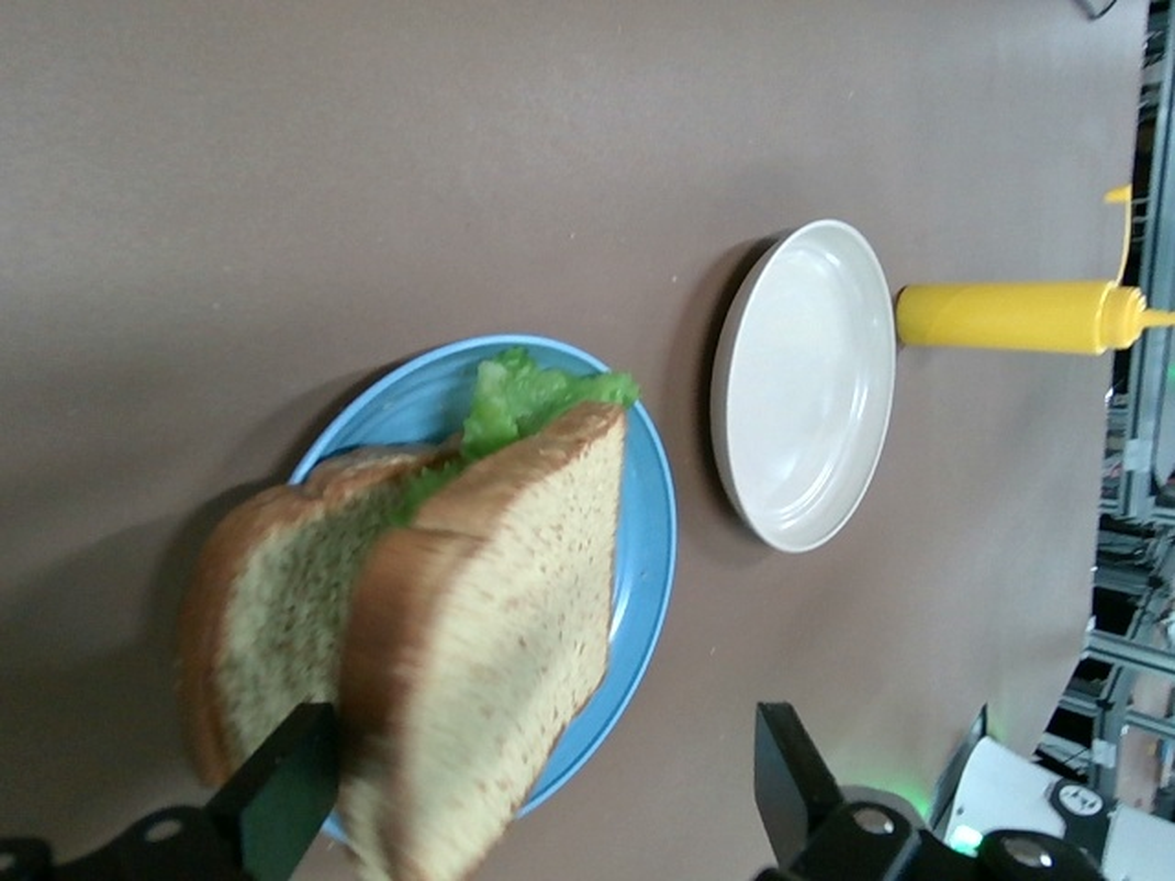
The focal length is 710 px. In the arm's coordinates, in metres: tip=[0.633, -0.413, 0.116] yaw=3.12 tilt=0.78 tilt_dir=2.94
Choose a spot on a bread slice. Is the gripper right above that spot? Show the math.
Bread slice: pixel (267, 601)
Going straight down, the gripper lands at: (506, 690)
Gap right in the picture ~ -0.032 m
Gap up in the picture ~ 0.012 m
Picture right, in the arm's axes = (cos(yaw), sin(yaw)) = (cos(3.12), sin(3.12)) = (-1.000, 0.022)
Picture up, in the arm's axes = (-sin(yaw), cos(yaw)) = (-0.022, -1.000)
Move = gap right * picture right + gap up * picture up = -0.032 * (-1.000, 0.022) + 0.012 * (-0.022, -1.000) = (0.032, -0.013) m
New position = tip + move = (0.633, -0.413) + (0.032, -0.013) = (0.665, -0.426) m
Distance to move = sqrt(0.032**2 + (-0.013)**2) = 0.035 m
Lined up (within 0.02 m)? 0.035 >= 0.02, so no
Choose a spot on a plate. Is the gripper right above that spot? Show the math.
Plate: pixel (801, 393)
Going straight down, the gripper lands at: (506, 690)
Gap right in the picture ~ 0.326 m
Gap up in the picture ~ 0.030 m
Picture right, in the arm's axes = (cos(yaw), sin(yaw)) = (cos(3.12), sin(3.12)) = (-1.000, 0.022)
Picture up, in the arm's axes = (-sin(yaw), cos(yaw)) = (-0.022, -1.000)
Move = gap right * picture right + gap up * picture up = 0.326 * (-1.000, 0.022) + 0.030 * (-0.022, -1.000) = (-0.327, -0.023) m
New position = tip + move = (0.633, -0.413) + (-0.327, -0.023) = (0.306, -0.436) m
Distance to move = sqrt((-0.327)**2 + (-0.023)**2) = 0.328 m
Lined up (within 0.02 m)? 0.328 >= 0.02, so no
